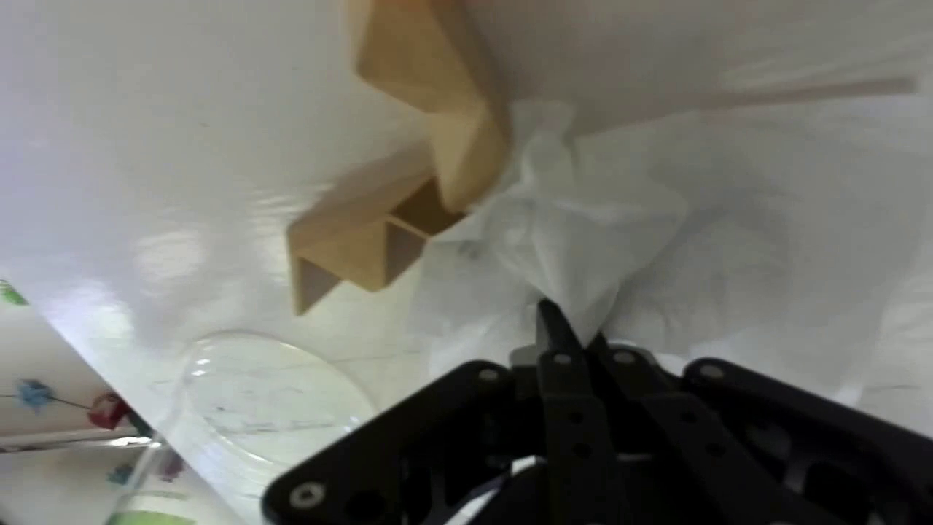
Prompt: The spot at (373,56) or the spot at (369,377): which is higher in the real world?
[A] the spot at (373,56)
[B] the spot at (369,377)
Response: A

